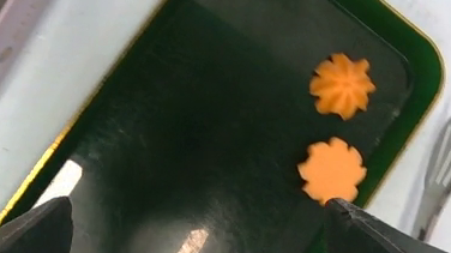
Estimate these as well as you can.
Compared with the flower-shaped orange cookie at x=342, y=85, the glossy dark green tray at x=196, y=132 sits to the left in the photo.
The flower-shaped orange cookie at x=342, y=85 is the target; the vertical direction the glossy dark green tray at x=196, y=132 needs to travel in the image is up.
